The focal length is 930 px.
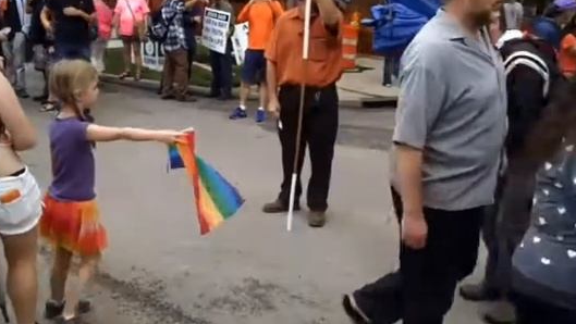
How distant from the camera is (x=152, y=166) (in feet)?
28.3

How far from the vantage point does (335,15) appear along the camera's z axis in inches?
252

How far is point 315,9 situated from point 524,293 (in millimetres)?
3869

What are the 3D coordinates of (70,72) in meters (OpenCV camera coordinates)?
(-0.99, -0.41, 4.25)

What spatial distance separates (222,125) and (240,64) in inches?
99.5

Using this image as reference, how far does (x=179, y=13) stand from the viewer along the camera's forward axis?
43.9 ft

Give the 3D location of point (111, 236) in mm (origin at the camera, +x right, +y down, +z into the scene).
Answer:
(-1215, 514, 6411)

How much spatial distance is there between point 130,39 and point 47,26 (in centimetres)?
321

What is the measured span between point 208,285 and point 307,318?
76cm

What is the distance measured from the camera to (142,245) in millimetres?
6220

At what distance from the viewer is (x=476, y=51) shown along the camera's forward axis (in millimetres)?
3461

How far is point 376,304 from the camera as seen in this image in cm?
433

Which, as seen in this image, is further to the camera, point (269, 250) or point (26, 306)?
point (269, 250)

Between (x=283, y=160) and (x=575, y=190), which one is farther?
(x=283, y=160)

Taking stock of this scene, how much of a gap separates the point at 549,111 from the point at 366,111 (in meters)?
10.4

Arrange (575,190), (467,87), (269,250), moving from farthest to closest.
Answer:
1. (269,250)
2. (467,87)
3. (575,190)

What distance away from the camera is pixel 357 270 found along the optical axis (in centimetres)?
573

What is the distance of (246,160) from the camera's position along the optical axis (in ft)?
29.9

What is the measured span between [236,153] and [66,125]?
5206 millimetres

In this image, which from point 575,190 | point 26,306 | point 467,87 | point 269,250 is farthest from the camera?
point 269,250

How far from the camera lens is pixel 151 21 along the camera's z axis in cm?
1450

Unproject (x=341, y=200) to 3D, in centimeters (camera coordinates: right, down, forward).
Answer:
(43, 31, 749)

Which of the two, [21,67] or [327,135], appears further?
[21,67]
